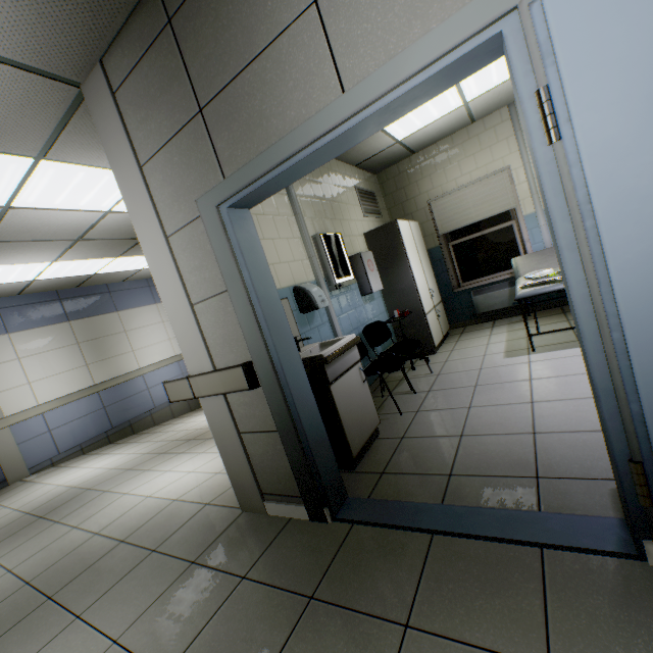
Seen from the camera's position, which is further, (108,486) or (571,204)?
(108,486)

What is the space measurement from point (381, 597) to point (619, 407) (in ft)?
4.25

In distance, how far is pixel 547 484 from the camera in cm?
184

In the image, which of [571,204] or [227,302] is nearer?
[571,204]

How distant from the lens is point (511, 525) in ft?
5.30

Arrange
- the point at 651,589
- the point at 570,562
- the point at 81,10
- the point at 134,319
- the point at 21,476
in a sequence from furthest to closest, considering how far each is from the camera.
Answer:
the point at 134,319 > the point at 21,476 > the point at 81,10 > the point at 570,562 > the point at 651,589

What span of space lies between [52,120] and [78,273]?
474 cm

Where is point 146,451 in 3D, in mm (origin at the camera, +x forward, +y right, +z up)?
(5469, -3016, -2094)

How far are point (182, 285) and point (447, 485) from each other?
7.23 feet

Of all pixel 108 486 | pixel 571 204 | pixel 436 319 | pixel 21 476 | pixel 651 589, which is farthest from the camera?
pixel 21 476

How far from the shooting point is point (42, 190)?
3.28m

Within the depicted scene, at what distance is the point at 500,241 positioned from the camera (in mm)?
5691

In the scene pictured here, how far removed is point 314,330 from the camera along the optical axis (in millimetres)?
3535

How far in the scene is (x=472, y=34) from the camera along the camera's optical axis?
114cm

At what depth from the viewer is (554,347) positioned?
148 inches

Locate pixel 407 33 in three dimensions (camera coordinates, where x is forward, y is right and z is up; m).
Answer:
(1.26, 0.31, 1.13)

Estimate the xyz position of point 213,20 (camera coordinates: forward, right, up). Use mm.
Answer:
(1657, -572, 1551)

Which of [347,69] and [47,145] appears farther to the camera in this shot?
[47,145]

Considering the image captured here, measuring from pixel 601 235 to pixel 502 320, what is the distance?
5.14 metres

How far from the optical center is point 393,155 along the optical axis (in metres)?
5.60

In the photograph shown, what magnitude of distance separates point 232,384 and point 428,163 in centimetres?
549

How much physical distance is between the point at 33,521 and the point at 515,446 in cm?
510

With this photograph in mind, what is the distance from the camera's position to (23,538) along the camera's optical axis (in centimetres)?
340
